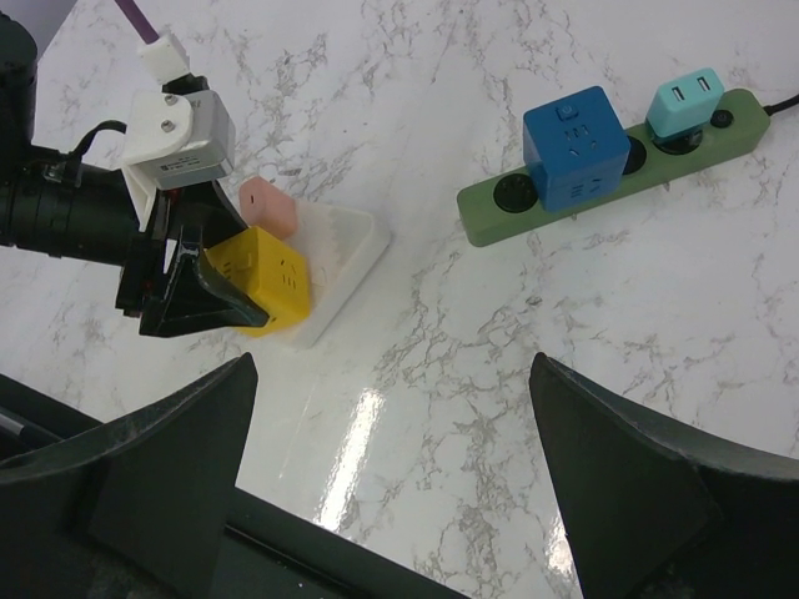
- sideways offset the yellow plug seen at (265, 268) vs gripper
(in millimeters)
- left by 92 mm
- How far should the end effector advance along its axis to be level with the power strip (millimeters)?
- about 240 mm
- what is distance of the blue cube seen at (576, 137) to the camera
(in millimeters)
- about 341 mm
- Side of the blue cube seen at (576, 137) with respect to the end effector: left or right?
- right
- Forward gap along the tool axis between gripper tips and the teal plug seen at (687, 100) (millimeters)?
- about 250 mm
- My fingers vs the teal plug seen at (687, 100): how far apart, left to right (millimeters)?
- right by 211 mm
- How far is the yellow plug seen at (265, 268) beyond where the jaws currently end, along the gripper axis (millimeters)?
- about 166 mm
